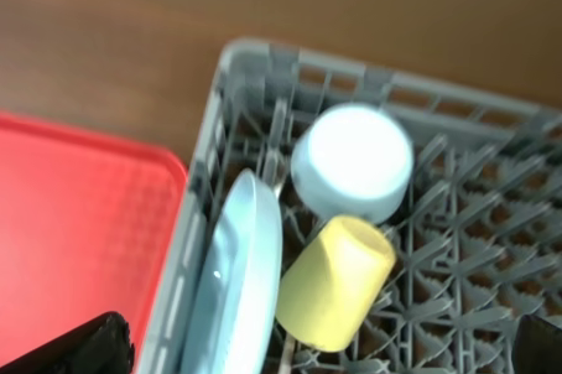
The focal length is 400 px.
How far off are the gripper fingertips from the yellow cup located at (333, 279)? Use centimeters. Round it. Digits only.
19

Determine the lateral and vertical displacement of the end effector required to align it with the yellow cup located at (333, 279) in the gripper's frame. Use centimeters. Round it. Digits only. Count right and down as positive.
(1, 11)

